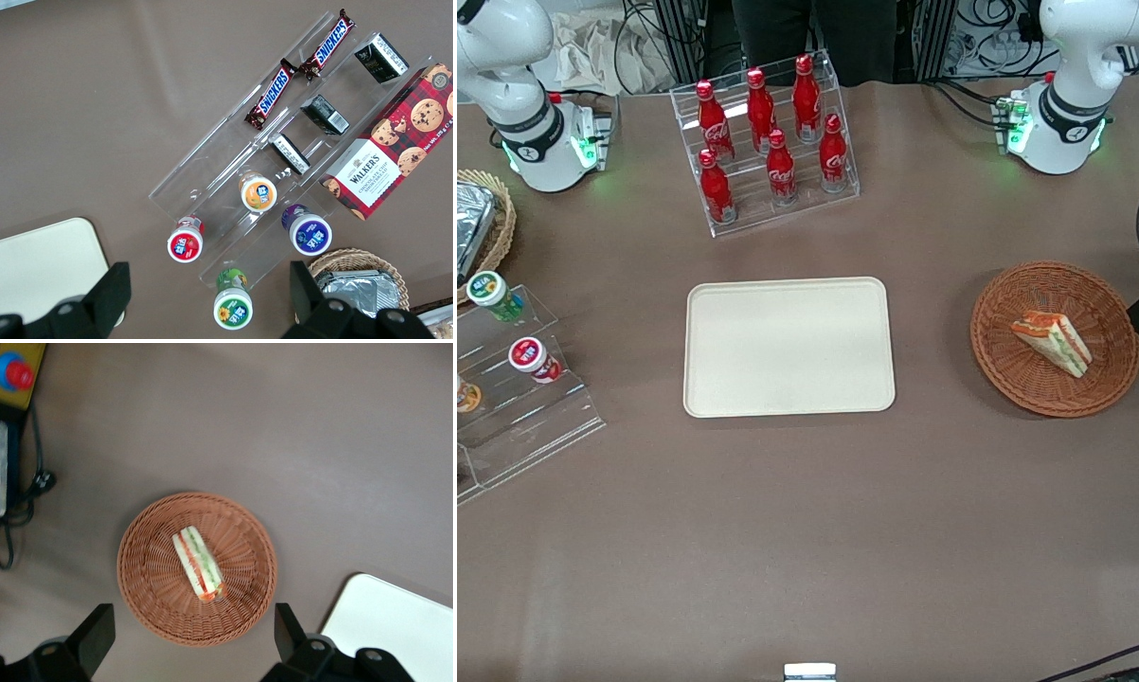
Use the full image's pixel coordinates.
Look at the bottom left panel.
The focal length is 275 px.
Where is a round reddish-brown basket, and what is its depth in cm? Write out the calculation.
Location: (148, 575)
Endpoints: (116, 569), (276, 569)
Span in the image = 276 - 116 = 160 px
True span ~ 29.0 cm
Distance = focal length * true span / span in the image = 275 * 29.0 / 160 = 49.8 cm
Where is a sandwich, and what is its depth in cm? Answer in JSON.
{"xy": [199, 565], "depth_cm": 45.7}
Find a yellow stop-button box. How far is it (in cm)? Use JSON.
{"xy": [14, 372], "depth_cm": 47.0}
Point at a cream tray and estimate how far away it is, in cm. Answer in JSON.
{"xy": [397, 626], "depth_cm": 56.1}
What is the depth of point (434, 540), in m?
0.54
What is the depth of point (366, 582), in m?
0.55
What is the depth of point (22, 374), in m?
0.48
